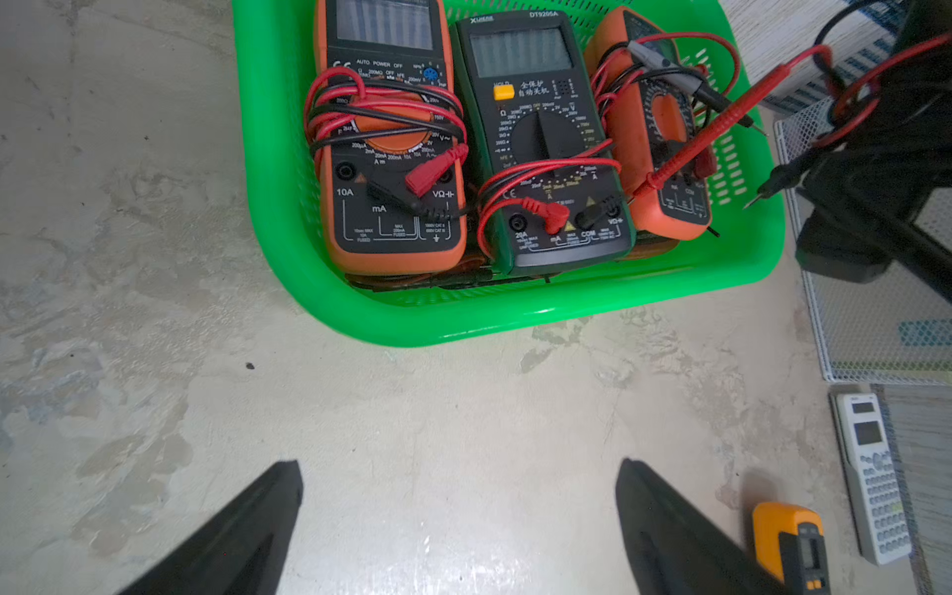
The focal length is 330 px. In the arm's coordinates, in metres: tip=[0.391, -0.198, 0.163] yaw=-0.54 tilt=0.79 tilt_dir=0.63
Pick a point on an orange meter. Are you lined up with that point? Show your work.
Orange meter: pixel (382, 38)
Where the gripper would land if it went straight down: (385, 422)
Offset right in the image: about -0.026 m
Offset up in the image: about 0.200 m
Image right, in the arm's axes = (cos(yaw), sin(yaw)) = (cos(-0.54), sin(-0.54)) = (0.858, -0.514)
Image up, in the arm's axes = (-sin(yaw), cos(yaw)) = (0.514, 0.858)
Move = offset right * image right + offset up * image up = -0.026 * (0.858, -0.514) + 0.200 * (0.514, 0.858) = (0.080, 0.185) m
New position = tip + move = (0.391, -0.198) + (0.080, 0.185) = (0.471, -0.013) m
Distance to move = sqrt(0.080^2 + 0.185^2) = 0.202 m
Lined up (within 0.02 m)? 0.202 >= 0.02, so no
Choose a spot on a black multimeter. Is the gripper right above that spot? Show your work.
Black multimeter: pixel (517, 56)
Where the gripper would land if it went straight down: (385, 422)
Offset right in the image: about 0.054 m
Offset up in the image: about 0.209 m
Image right, in the arm's axes = (cos(yaw), sin(yaw)) = (cos(-0.54), sin(-0.54)) = (0.858, -0.514)
Image up, in the arm's axes = (-sin(yaw), cos(yaw)) = (0.514, 0.858)
Move = offset right * image right + offset up * image up = 0.054 * (0.858, -0.514) + 0.209 * (0.514, 0.858) = (0.154, 0.152) m
New position = tip + move = (0.391, -0.198) + (0.154, 0.152) = (0.545, -0.046) m
Distance to move = sqrt(0.154^2 + 0.152^2) = 0.216 m
Lined up (within 0.02 m)? 0.216 >= 0.02, so no
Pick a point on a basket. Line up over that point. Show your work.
Basket: pixel (421, 317)
Where the gripper would land if it went straight down: (385, 422)
Offset right in the image: about -0.001 m
Offset up in the image: about 0.052 m
Image right, in the arm's axes = (cos(yaw), sin(yaw)) = (cos(-0.54), sin(-0.54)) = (0.858, -0.514)
Image up, in the arm's axes = (-sin(yaw), cos(yaw)) = (0.514, 0.858)
Move = offset right * image right + offset up * image up = -0.001 * (0.858, -0.514) + 0.052 * (0.514, 0.858) = (0.026, 0.045) m
New position = tip + move = (0.391, -0.198) + (0.026, 0.045) = (0.417, -0.153) m
Distance to move = sqrt(0.026^2 + 0.045^2) = 0.052 m
Lined up before the move (within 0.02 m)? 0.052 >= 0.02, so no
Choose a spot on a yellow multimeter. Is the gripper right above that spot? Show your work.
Yellow multimeter: pixel (788, 527)
Where the gripper would land if it went straight down: (385, 422)
Offset right in the image: about 0.343 m
Offset up in the image: about -0.090 m
Image right, in the arm's axes = (cos(yaw), sin(yaw)) = (cos(-0.54), sin(-0.54)) = (0.858, -0.514)
Image up, in the arm's axes = (-sin(yaw), cos(yaw)) = (0.514, 0.858)
Move = offset right * image right + offset up * image up = 0.343 * (0.858, -0.514) + (-0.090) * (0.514, 0.858) = (0.248, -0.254) m
New position = tip + move = (0.391, -0.198) + (0.248, -0.254) = (0.639, -0.452) m
Distance to move = sqrt(0.248^2 + (-0.254)^2) = 0.355 m
Lined up (within 0.02 m)? 0.355 >= 0.02, so no
